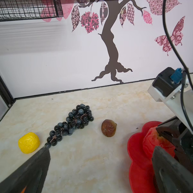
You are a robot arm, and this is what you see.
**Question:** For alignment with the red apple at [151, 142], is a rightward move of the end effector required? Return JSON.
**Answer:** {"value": true}

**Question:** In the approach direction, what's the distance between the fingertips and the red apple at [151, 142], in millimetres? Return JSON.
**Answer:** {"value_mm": 115}

